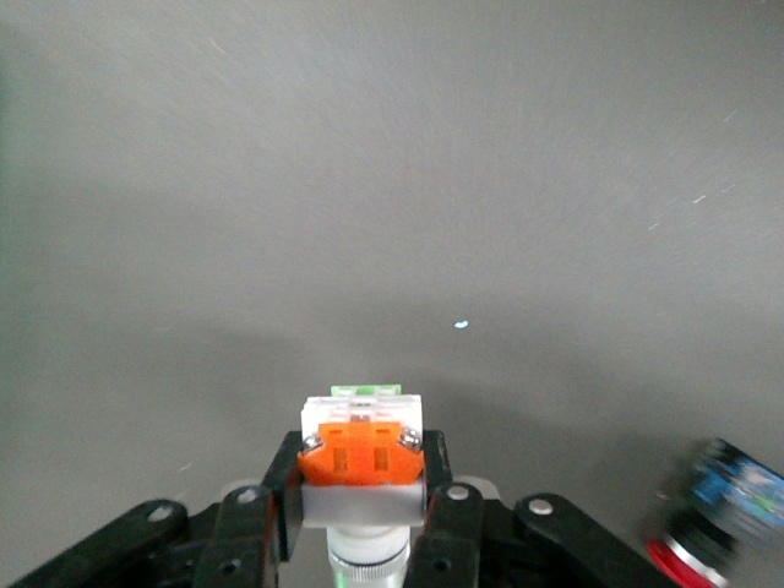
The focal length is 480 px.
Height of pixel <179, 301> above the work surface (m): 0.000
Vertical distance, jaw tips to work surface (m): 0.090
